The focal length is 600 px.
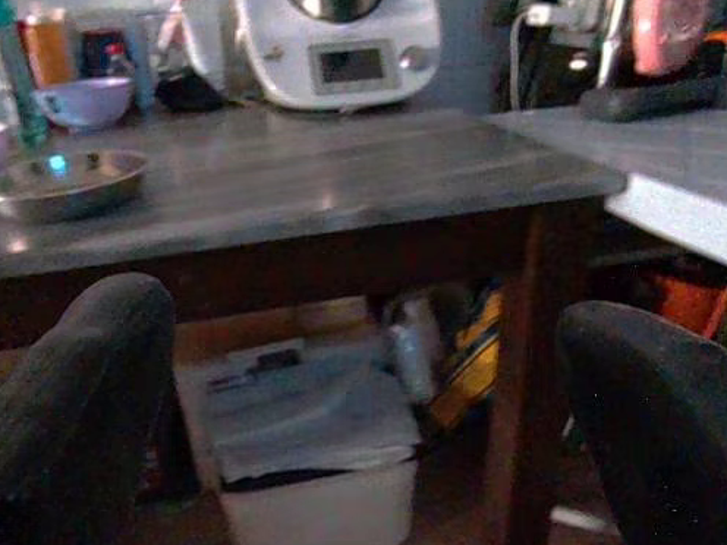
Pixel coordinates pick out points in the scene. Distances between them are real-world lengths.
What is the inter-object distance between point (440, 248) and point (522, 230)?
8.0 cm

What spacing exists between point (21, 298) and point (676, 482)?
483 millimetres

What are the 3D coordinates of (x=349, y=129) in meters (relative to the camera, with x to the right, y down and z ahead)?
(-0.019, -0.182, 0.761)

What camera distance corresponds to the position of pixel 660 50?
0.783m

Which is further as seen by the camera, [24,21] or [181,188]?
[24,21]

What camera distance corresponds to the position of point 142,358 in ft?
0.275

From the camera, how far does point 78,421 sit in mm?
63

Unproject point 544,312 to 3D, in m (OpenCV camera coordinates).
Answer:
(0.180, 0.041, 0.609)

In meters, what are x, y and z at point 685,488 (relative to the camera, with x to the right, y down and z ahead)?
(0.037, 0.025, 0.071)

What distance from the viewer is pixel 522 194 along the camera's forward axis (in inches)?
20.17

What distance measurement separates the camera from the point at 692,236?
0.473 meters

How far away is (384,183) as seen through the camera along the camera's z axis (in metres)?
0.541

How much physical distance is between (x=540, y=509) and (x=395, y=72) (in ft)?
1.992

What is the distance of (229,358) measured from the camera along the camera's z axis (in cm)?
101.3

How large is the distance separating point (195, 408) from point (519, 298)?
66.4 cm

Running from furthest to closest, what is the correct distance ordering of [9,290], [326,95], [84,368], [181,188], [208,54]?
1. [208,54]
2. [326,95]
3. [181,188]
4. [9,290]
5. [84,368]

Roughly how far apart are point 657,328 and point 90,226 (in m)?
0.485

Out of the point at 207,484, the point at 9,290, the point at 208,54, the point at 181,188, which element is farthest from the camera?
the point at 207,484

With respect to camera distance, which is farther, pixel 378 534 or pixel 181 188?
pixel 378 534

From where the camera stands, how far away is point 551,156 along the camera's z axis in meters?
0.599

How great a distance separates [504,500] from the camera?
0.744 metres

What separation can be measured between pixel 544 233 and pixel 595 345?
47.9 cm

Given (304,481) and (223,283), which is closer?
(223,283)
